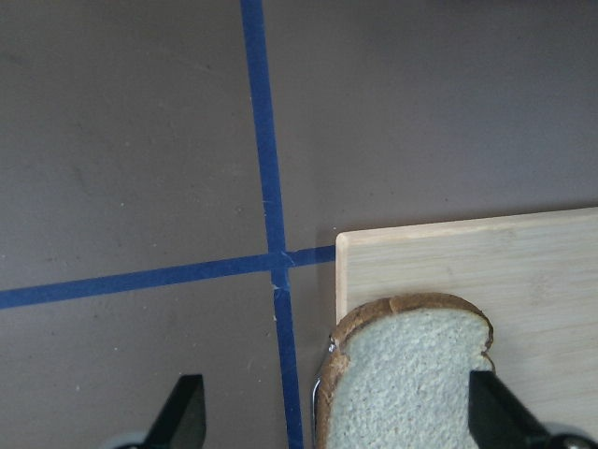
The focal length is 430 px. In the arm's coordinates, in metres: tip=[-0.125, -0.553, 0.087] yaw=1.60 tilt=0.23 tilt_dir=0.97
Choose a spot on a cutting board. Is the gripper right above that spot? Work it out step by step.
Cutting board: pixel (526, 268)
Spot straight below the gripper: (292, 287)
Offset right in the picture ≈ 0.137 m
Offset up in the picture ≈ 0.005 m
Picture right, in the arm's axes = (cos(yaw), sin(yaw)) = (cos(1.60), sin(1.60)) = (-0.029, 1.000)
Picture up, in the arm's axes = (-sin(yaw), cos(yaw)) = (-1.000, -0.029)
Move = offset right * picture right + offset up * picture up = 0.137 * (-0.029, 1.000) + 0.005 * (-1.000, -0.029) = (-0.009, 0.137) m
New position = tip + move = (-0.125, -0.553) + (-0.009, 0.137) = (-0.134, -0.416) m
Distance to move = sqrt((-0.009)^2 + 0.137^2) = 0.137 m
Lined up (within 0.02 m)? 0.137 >= 0.02, so no
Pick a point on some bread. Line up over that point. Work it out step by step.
Bread: pixel (393, 392)
Spot straight below the gripper: (292, 287)
Offset right in the picture ≈ 0.052 m
Offset up in the picture ≈ -0.059 m
Picture right, in the arm's axes = (cos(yaw), sin(yaw)) = (cos(1.60), sin(1.60)) = (-0.029, 1.000)
Picture up, in the arm's axes = (-sin(yaw), cos(yaw)) = (-1.000, -0.029)
Move = offset right * picture right + offset up * picture up = 0.052 * (-0.029, 1.000) + (-0.059) * (-1.000, -0.029) = (0.057, 0.054) m
New position = tip + move = (-0.125, -0.553) + (0.057, 0.054) = (-0.068, -0.499) m
Distance to move = sqrt(0.057^2 + 0.054^2) = 0.079 m
Lined up to begin with (within 0.02 m)? 0.079 >= 0.02, so no
